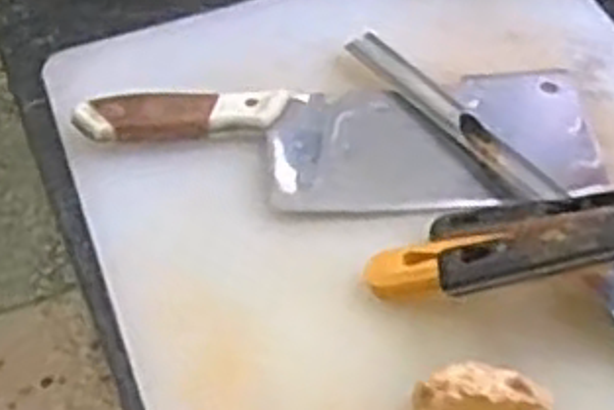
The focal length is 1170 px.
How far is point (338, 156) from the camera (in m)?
0.67
